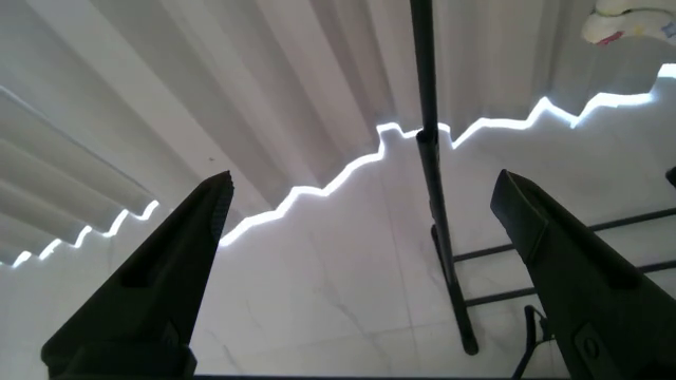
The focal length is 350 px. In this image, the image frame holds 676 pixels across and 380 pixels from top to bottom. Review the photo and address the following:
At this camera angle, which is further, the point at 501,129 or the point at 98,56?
the point at 501,129

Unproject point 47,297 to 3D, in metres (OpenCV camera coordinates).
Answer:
(-1.255, 0.447, 1.496)

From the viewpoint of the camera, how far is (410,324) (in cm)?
104.3

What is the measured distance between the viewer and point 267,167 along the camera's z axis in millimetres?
1434

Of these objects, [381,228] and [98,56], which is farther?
[381,228]

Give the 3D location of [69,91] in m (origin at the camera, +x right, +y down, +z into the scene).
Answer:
(-0.797, -0.314, 1.025)

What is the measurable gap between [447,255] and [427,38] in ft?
1.969

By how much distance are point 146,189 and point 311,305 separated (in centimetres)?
85.3

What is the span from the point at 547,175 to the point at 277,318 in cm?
102.4

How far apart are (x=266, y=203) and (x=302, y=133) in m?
0.316

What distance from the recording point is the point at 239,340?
1.169m

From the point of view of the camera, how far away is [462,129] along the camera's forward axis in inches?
51.51

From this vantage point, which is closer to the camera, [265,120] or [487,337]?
[487,337]

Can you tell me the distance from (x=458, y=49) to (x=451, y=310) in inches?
32.29

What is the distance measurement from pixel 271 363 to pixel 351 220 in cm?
54.5

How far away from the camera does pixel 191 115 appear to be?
3.829ft

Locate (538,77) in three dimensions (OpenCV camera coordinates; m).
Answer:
(0.738, -0.425, 1.225)

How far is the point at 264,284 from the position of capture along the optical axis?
124.0 cm

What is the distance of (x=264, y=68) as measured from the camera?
1103 millimetres

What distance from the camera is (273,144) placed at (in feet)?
4.512

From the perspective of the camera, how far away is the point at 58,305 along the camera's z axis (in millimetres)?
1459
